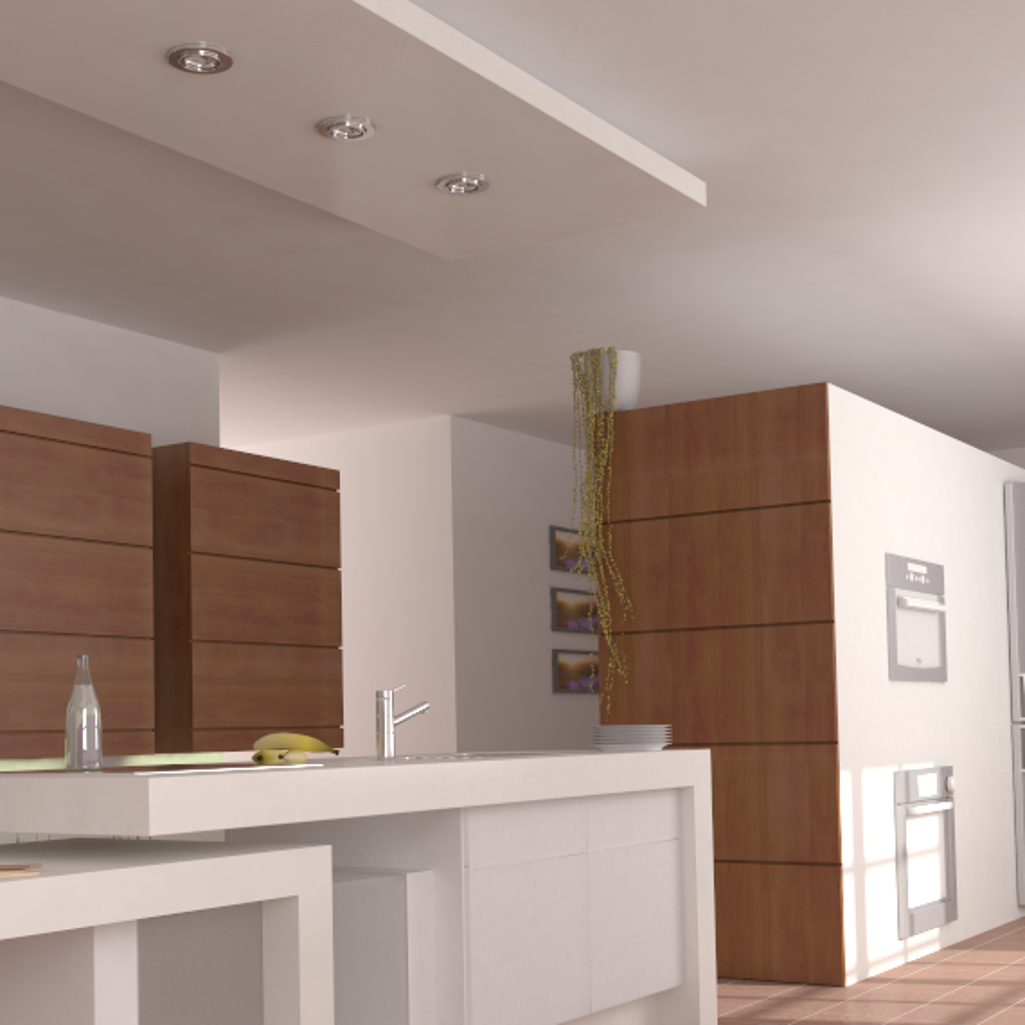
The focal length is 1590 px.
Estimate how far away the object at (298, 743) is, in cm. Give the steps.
Opposite edges: (254, 744), (331, 747)
Real span ≈ 17.6 cm
Apparent span = √((331 - 254)² + (747 - 744)²) = 77 px
Distance = focal length · real span / apparent span = 1590 · 17.6 / 77 = 363.4 cm
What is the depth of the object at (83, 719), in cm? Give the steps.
Opposite edges: (83, 654), (83, 770)
Real span ≈ 23.1 cm
Apparent span = 770 - 654 = 116 px
Distance = focal length · real span / apparent span = 1590 · 23.1 / 116 = 316.6 cm
